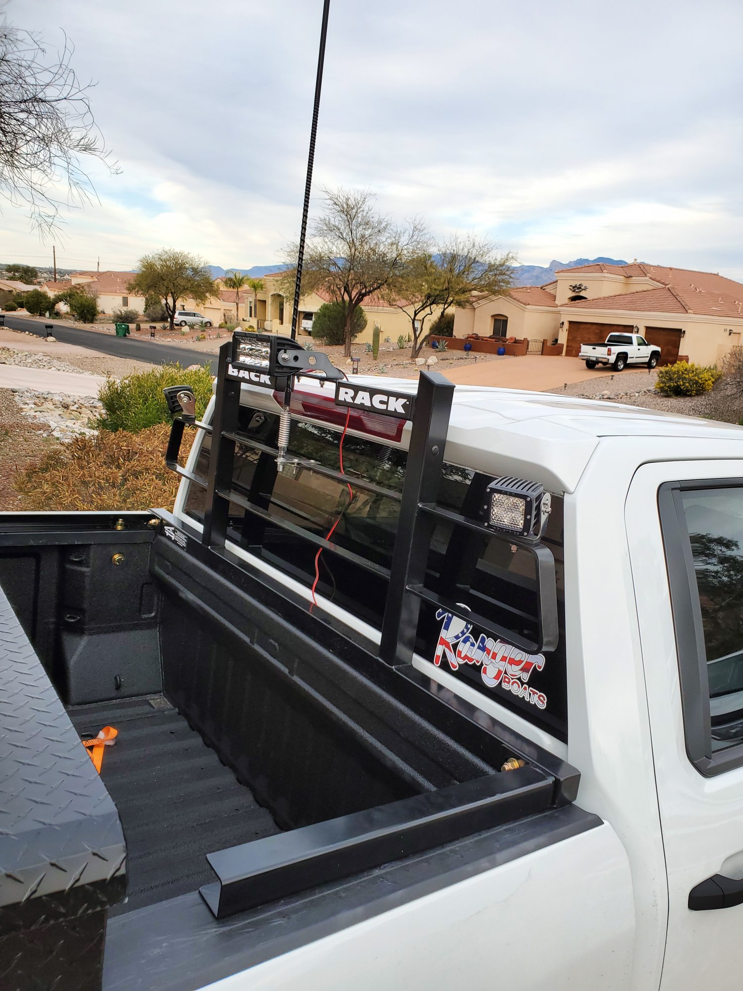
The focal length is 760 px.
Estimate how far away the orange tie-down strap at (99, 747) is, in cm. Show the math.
Edge pixels: (86, 749), (118, 729)
Physical span ≈ 14.2 cm
Span in the image = √((118 − 86)² + (749 − 729)²) = 38 px
Depth = focal length × physical span ÷ span in the image = 760 × 14.2 ÷ 38 = 284.0 cm
